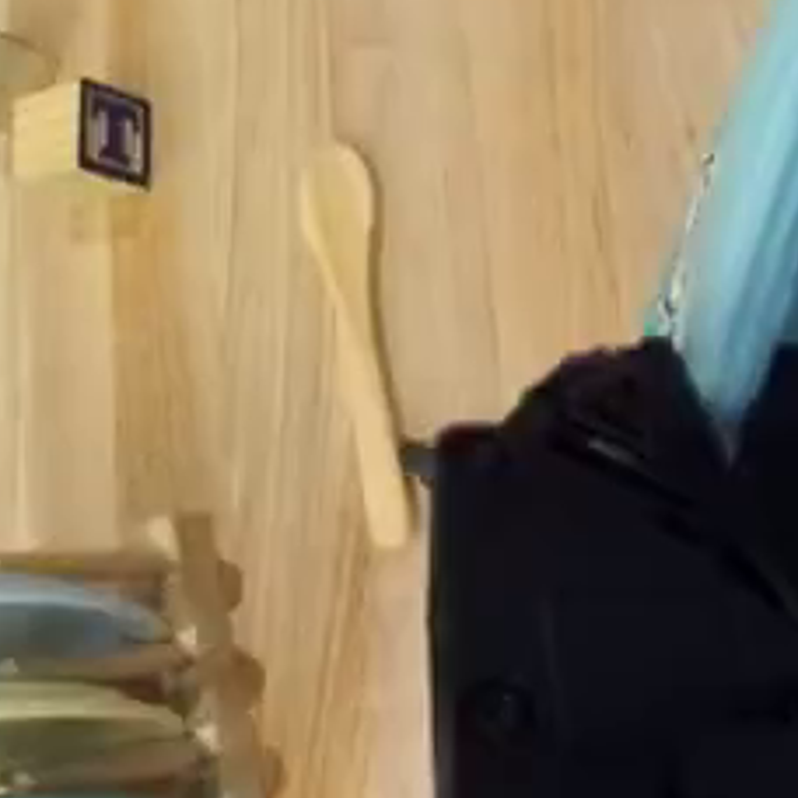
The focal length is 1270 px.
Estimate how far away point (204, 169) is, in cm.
38.7
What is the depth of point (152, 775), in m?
0.316
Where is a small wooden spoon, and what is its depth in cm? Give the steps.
Position in the image: (351, 337)
Opposite edges: (329, 145), (384, 548)
Span in pixels = √((384 - 329)² + (548 - 145)²) = 407 px
True span ≈ 11.0 cm
Depth = focal length × true span / span in pixels = 1270 × 11.0 / 407 = 34.3 cm
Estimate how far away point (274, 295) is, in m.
0.363
